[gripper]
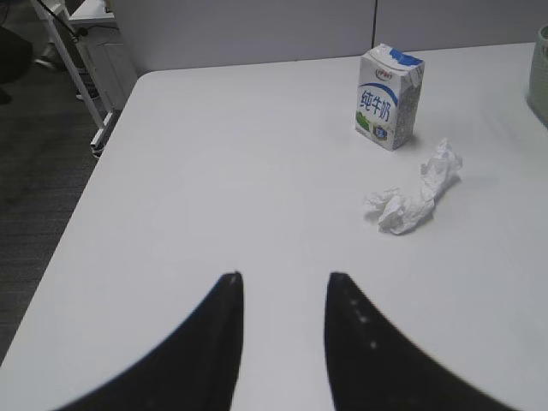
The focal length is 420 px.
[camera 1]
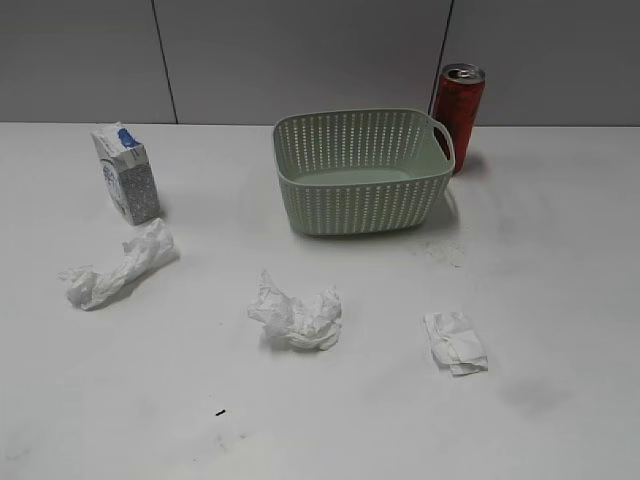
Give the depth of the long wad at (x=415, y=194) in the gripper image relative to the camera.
About 45.7cm
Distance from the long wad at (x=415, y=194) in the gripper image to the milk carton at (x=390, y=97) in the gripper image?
About 11.1cm
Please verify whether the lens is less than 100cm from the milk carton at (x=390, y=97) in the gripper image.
Yep
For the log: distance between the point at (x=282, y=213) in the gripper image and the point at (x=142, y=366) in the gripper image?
About 38.1cm
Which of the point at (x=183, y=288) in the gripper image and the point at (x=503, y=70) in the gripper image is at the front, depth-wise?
The point at (x=183, y=288) in the gripper image
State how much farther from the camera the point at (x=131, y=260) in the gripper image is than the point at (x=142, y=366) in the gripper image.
About 35.3cm
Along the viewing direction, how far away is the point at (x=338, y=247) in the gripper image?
About 41.6cm
